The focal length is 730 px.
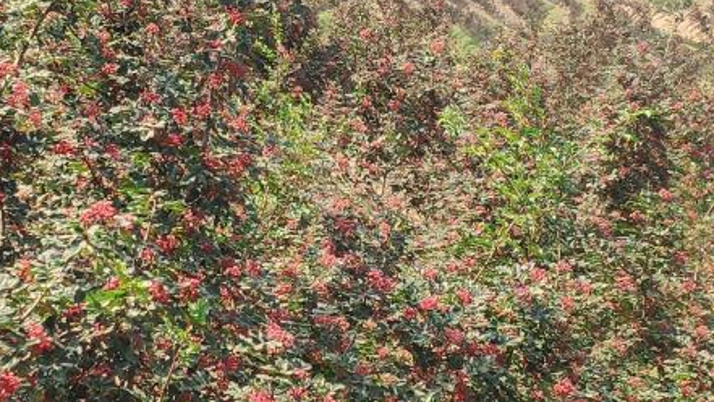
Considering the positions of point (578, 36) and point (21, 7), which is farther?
point (578, 36)

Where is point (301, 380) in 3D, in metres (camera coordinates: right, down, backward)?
(-0.41, 1.28, -5.27)

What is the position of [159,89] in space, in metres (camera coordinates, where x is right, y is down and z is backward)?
(-1.53, -0.86, -5.55)

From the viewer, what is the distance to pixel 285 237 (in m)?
8.24

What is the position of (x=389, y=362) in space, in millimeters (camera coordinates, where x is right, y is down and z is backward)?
(274, 1453, -6725)

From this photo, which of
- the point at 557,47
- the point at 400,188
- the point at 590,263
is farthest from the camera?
the point at 557,47

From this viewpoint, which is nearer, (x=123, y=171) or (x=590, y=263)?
(x=123, y=171)

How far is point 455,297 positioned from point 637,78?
5583 mm

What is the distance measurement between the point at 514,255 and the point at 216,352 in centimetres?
498

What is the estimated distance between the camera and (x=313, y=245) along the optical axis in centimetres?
733

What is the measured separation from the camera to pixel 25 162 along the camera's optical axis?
17.6 ft

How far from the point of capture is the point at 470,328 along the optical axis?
22.8 ft

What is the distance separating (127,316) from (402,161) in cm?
802

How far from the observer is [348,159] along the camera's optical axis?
408 inches

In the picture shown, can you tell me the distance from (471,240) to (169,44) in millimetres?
4409

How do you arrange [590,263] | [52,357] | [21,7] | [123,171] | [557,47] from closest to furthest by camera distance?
1. [52,357]
2. [123,171]
3. [21,7]
4. [590,263]
5. [557,47]

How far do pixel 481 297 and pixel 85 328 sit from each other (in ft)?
12.8

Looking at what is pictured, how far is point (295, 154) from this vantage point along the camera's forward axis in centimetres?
1104

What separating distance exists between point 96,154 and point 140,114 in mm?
542

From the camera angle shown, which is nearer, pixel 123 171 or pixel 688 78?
pixel 123 171

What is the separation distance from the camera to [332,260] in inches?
254

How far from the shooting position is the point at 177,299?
4.74 m

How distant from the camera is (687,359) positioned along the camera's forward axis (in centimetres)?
951
